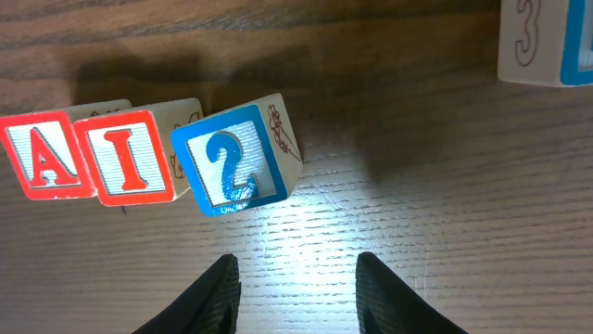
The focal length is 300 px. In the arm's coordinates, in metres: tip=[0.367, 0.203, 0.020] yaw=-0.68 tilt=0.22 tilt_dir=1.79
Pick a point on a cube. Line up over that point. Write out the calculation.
Cube: at (38, 138)
Where the gripper would land: (306, 229)
Gap right in the picture ≈ -0.085 m
Gap up in the picture ≈ 0.040 m
Picture right, in the arm's axes = (cos(yaw), sin(yaw)) = (cos(-0.68), sin(-0.68)) = (0.778, -0.629)
Picture up, in the arm's axes = (-sin(yaw), cos(yaw)) = (0.629, 0.778)
Move = gap right × picture right + gap up × picture up = -0.085 × (0.778, -0.629) + 0.040 × (0.629, 0.778) = (-0.041, 0.085) m
Target = tip + move = (0.367, 0.203) + (-0.041, 0.085) = (0.326, 0.288) m
Distance to move = √((-0.041)² + 0.085²) = 0.094 m
Lined up before moving (within 0.02 m)? 0.094 ≥ 0.02, so no
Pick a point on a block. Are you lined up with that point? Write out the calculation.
Block: at (235, 147)
Where the gripper would land: (306, 229)
Gap right in the picture ≈ -0.017 m
Gap up in the picture ≈ 0.040 m
Picture right, in the arm's axes = (cos(yaw), sin(yaw)) = (cos(-0.68), sin(-0.68)) = (0.778, -0.629)
Picture up, in the arm's axes = (-sin(yaw), cos(yaw)) = (0.629, 0.778)
Move = gap right × picture right + gap up × picture up = -0.017 × (0.778, -0.629) + 0.040 × (0.629, 0.778) = (0.012, 0.042) m
Target = tip + move = (0.367, 0.203) + (0.012, 0.042) = (0.379, 0.245) m
Distance to move = √(0.012² + 0.042²) = 0.044 m
Lined up (within 0.02 m)? 0.044 ≥ 0.02, so no
